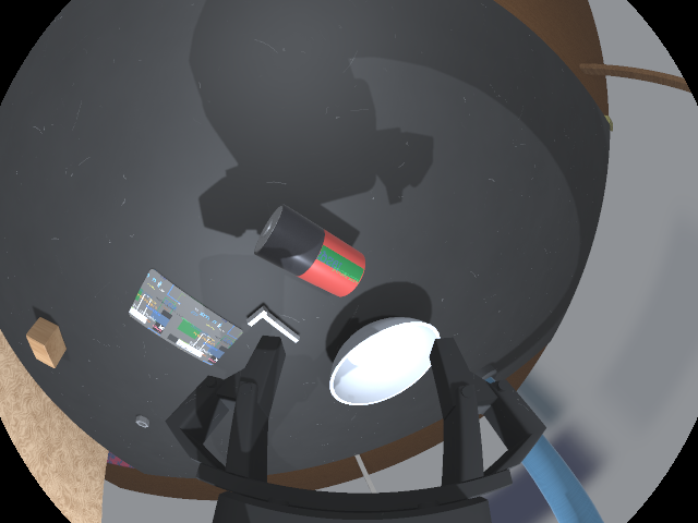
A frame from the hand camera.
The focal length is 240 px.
- I need the actual distance from the nut at 142,421 to the card at 182,319, not the on-screen one. Round it. Don't use digits.
- twenty centimetres
- I need the actual distance from the bowl at 382,360 to the hex key at 274,321, not the on-screen one. Round it. Don't use digits.
- thirteen centimetres
- I need the actual distance from the battery at 310,252 to the spot at 157,375, not the on-screen one. Round it. Don't use digits.
- twenty centimetres
